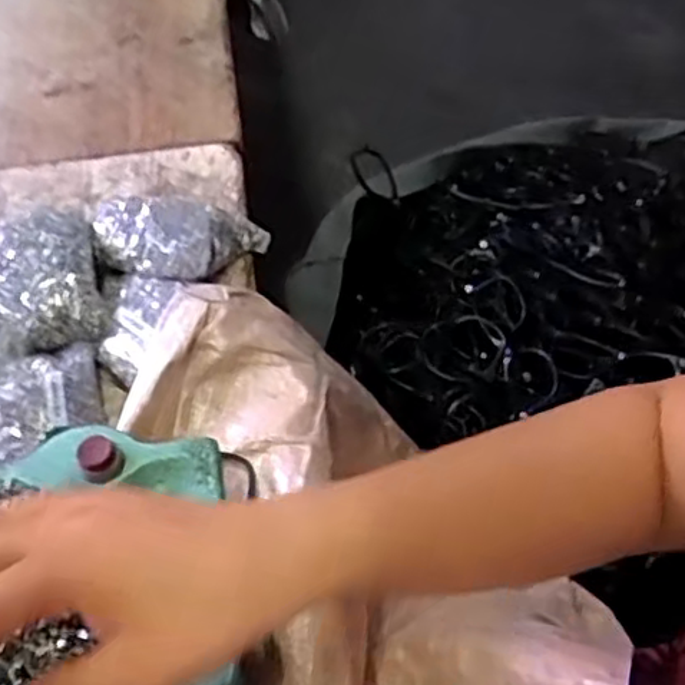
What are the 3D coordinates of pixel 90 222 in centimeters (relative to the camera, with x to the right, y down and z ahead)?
(-20.7, -9.9, 71.2)

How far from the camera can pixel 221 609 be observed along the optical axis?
30.7cm

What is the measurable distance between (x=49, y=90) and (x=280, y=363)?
0.642m

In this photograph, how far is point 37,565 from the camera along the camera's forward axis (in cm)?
31.3

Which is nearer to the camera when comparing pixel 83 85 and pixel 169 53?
pixel 83 85

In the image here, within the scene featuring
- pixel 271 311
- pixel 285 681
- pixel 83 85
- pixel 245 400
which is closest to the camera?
pixel 285 681

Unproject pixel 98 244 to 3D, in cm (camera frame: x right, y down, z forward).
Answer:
(-20.1, -8.1, 71.0)

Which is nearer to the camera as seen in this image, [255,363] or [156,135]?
[255,363]

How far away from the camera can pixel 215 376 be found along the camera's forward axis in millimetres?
599

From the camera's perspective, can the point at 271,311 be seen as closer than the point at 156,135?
Yes

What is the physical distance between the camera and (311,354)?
0.633 metres

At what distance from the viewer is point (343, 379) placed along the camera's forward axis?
0.650m

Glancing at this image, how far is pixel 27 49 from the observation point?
1201 millimetres

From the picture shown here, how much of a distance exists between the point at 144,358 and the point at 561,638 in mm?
339

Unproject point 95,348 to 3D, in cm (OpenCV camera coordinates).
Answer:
(-18.3, 0.5, 63.8)

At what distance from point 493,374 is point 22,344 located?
472 mm

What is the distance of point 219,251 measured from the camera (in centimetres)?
71.4

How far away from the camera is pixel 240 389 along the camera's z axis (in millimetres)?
595

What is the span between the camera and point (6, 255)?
0.657 metres

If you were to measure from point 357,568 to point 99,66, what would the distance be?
97.4 cm

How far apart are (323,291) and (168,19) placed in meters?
0.584

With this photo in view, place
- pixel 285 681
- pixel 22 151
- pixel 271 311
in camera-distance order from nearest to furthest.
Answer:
pixel 285 681 < pixel 271 311 < pixel 22 151

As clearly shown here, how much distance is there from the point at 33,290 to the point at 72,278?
0.030m
